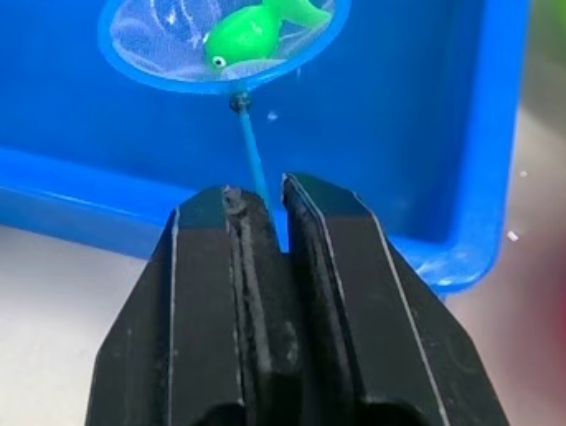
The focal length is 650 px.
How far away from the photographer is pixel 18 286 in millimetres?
219

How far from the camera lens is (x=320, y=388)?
6.4 cm

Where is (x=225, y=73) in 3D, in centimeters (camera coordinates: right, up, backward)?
(-1.7, 4.1, -18.8)

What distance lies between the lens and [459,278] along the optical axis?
0.140 m

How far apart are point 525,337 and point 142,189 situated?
0.402 feet

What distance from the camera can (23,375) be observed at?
0.209 metres

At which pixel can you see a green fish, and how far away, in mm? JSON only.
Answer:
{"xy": [243, 37], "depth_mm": 189}

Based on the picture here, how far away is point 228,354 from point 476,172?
0.102 meters

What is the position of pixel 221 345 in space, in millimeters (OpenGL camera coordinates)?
(-6, -12, -61)

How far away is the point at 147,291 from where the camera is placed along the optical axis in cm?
6.8

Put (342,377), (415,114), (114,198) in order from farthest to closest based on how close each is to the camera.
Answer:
1. (415,114)
2. (114,198)
3. (342,377)

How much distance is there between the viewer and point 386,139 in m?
0.219

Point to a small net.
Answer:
(221, 12)

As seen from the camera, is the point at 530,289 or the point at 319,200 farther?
the point at 530,289

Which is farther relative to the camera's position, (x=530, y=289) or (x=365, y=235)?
(x=530, y=289)

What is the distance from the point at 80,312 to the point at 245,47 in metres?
0.104

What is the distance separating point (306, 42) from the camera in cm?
18.6

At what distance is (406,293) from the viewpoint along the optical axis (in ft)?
0.223
